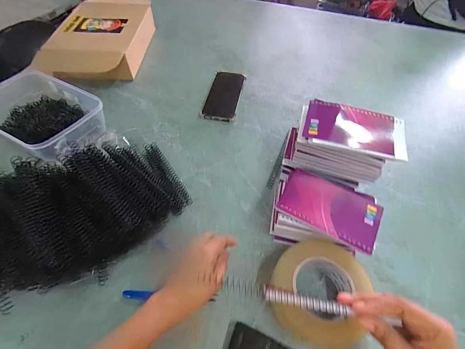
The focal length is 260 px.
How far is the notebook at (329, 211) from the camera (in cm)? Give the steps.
Edges: (283, 188), (378, 230)
Physical size across the line of sight ≈ 15.0 cm
Apparent size = √((378 − 283)² + (230 − 188)²) = 104 px
Depth = focal length × physical size ÷ apparent size = 260 × 15.0 ÷ 104 = 37.5 cm
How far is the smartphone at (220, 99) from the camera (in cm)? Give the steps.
Edges: (229, 72), (216, 120)
Physical size across the line of sight ≈ 12.1 cm
Apparent size = √((229 − 216)² + (120 − 72)²) = 50 px
Depth = focal length × physical size ÷ apparent size = 260 × 12.1 ÷ 50 = 62.9 cm
